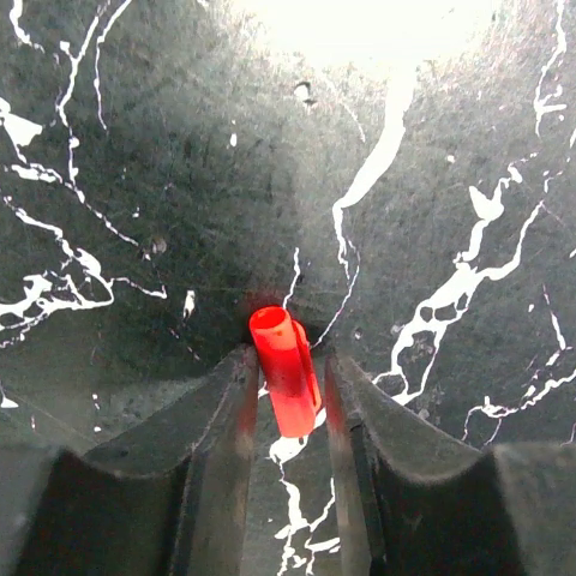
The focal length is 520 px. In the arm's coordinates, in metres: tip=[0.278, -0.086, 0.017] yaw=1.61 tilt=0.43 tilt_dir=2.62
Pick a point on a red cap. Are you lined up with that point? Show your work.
Red cap: at (279, 335)
Where the gripper would land: (288, 354)
Gap right in the picture ≈ -0.004 m
Gap up in the picture ≈ 0.013 m
Picture right, in the arm's axes = (cos(yaw), sin(yaw)) = (cos(1.61), sin(1.61)) = (-0.039, 0.999)
Picture up, in the arm's axes = (-sin(yaw), cos(yaw)) = (-0.999, -0.039)
Move = gap right × picture right + gap up × picture up = -0.004 × (-0.039, 0.999) + 0.013 × (-0.999, -0.039) = (-0.013, -0.005) m
Target = tip + move = (0.278, -0.086) + (-0.013, -0.005) = (0.265, -0.091) m
Distance to move = √((-0.013)² + (-0.005)²) = 0.014 m
Lined up (within 0.02 m)? 0.014 < 0.02, so yes
